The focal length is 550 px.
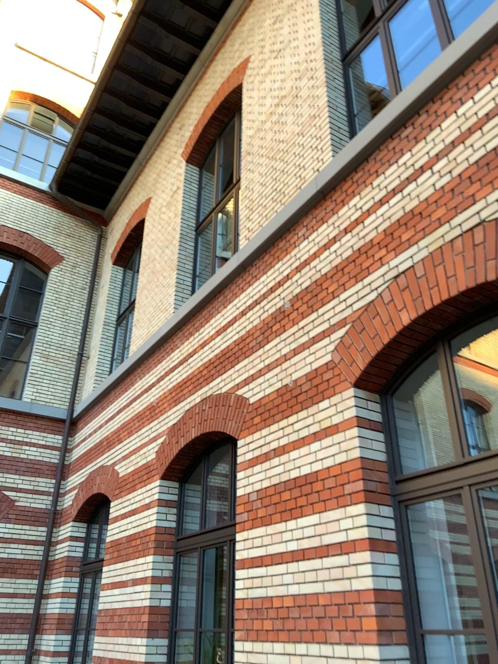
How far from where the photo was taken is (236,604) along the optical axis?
4.39 m

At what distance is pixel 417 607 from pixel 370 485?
0.76 metres

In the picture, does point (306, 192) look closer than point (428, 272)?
No

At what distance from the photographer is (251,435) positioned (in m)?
4.82

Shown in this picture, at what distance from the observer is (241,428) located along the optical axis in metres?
4.96

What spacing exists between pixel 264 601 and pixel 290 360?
73.2 inches

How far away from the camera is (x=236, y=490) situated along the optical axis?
188 inches

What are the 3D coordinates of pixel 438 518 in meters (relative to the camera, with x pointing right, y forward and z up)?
(1.23, 3.55, -1.25)

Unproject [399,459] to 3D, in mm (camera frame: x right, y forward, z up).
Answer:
(1048, 3803, -927)

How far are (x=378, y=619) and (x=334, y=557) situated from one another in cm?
47

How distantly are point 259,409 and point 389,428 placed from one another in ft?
4.63

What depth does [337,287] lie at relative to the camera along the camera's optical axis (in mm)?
4371

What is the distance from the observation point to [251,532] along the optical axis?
14.6 ft

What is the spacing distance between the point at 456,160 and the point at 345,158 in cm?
115

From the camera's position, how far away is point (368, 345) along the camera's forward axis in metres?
3.86

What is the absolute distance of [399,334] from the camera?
3.60 metres

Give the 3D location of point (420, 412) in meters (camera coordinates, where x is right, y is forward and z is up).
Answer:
(1.28, 4.08, -0.65)

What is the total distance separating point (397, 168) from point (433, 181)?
42 cm

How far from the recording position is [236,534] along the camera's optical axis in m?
4.60
